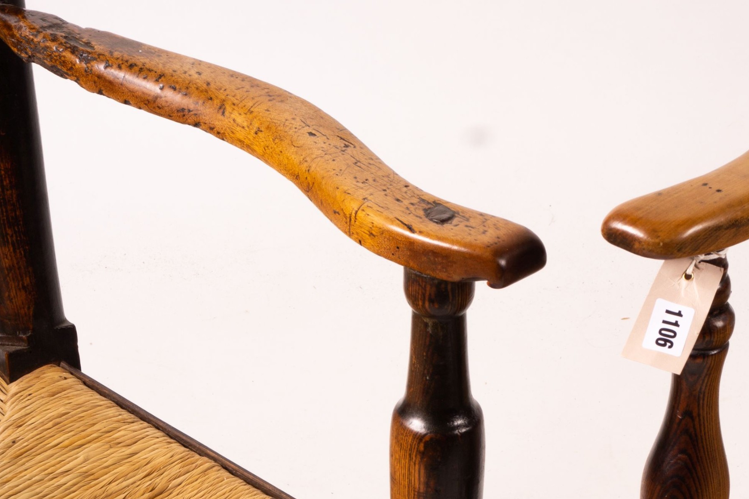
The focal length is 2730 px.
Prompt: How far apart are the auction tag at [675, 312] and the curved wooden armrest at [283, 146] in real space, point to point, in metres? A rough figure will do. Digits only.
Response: 0.3

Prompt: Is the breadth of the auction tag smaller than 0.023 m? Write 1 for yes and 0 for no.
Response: 0

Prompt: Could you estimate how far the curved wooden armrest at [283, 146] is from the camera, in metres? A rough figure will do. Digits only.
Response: 1.9

